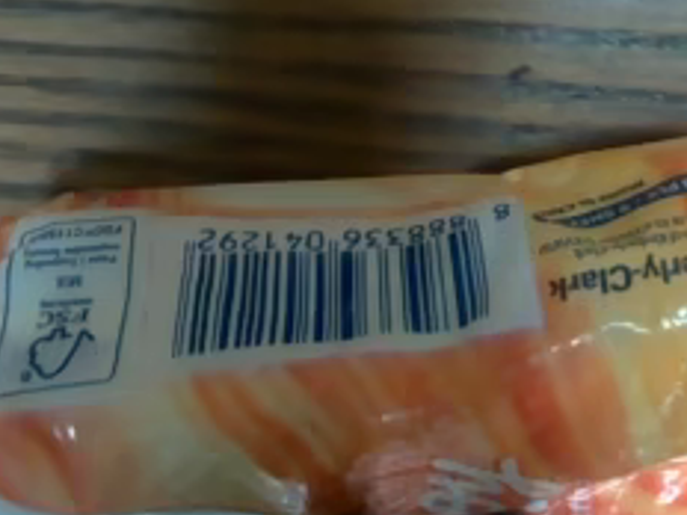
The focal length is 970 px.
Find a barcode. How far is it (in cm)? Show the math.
Location: (330, 291)
Edge pixels: (179, 302), (486, 271)
Size in the image = √((486 − 179)² + (302 − 271)²) = 309 px
Real size ≈ 2.8 cm
Depth = focal length × real size / size in the image = 970 × 2.8 / 309 = 8.8 cm
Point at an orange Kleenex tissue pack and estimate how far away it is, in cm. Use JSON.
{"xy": [561, 341], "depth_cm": 8.2}
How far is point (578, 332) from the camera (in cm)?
8.2
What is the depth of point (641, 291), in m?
0.084
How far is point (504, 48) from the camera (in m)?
0.099
